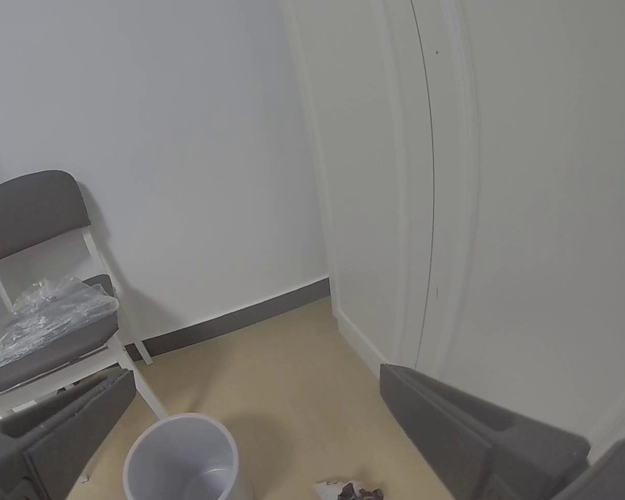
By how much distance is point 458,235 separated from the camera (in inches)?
14.23

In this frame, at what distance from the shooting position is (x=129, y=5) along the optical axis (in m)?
0.472

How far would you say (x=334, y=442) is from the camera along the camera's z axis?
2.018 ft

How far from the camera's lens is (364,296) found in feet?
2.255

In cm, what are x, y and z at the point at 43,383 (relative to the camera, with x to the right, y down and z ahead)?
(-53.6, 29.4, 33.6)

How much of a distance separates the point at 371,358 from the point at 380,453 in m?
0.265

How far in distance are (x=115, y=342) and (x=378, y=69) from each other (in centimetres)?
70.9

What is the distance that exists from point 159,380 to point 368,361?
2.382 ft

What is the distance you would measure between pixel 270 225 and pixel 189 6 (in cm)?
77.6

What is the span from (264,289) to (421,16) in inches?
37.11

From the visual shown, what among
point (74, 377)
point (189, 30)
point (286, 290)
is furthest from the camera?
point (286, 290)

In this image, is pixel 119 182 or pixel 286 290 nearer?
pixel 119 182

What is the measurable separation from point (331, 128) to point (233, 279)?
25.08 inches

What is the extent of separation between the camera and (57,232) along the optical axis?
1.764 feet

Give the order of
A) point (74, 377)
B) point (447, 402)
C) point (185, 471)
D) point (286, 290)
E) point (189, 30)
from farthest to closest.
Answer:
1. point (286, 290)
2. point (189, 30)
3. point (185, 471)
4. point (74, 377)
5. point (447, 402)

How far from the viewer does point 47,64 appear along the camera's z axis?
415mm

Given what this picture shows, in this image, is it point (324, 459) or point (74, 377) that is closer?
point (74, 377)

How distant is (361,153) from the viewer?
49.8 cm

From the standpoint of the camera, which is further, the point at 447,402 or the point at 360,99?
the point at 360,99

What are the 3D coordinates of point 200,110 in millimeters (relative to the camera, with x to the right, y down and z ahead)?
(-323, -426, 693)

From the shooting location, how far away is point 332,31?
0.412 metres

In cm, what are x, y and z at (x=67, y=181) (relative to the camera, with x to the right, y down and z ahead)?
(-68.7, -19.7, 53.8)

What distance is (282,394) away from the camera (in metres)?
0.757
